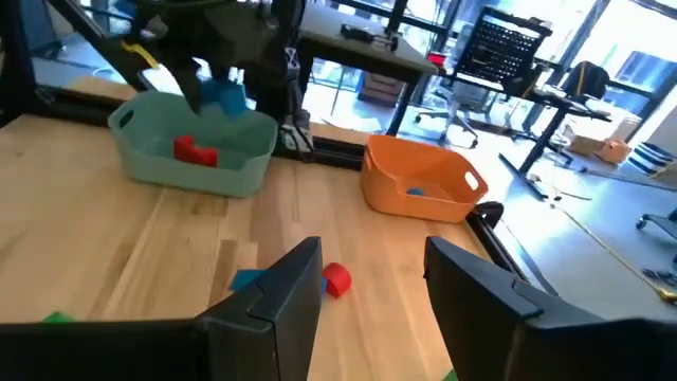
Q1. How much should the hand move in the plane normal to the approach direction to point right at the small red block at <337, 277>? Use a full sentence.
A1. The sideways and vertical offset from the gripper's axis to the small red block at <337, 277> is 1.9cm left and 17.5cm down.

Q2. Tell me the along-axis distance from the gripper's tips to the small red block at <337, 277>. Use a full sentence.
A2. The forward offset of the small red block at <337, 277> from the gripper's fingertips along the approach axis is 24.0cm.

